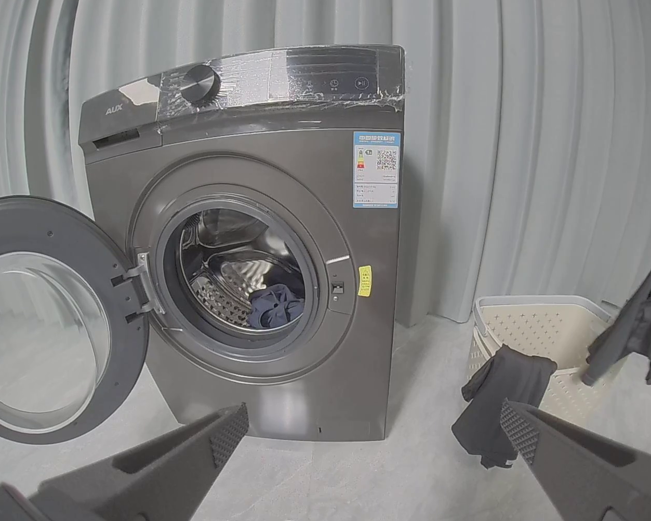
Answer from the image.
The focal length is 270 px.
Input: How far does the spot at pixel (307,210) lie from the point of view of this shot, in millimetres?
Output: About 416 millimetres
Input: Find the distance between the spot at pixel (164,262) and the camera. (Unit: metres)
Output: About 0.486 metres
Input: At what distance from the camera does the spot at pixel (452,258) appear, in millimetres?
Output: About 1013 millimetres
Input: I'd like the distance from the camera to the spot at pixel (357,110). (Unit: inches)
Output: About 13.5 inches
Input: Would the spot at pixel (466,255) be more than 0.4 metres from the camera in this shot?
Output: Yes
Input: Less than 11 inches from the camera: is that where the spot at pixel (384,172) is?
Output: No
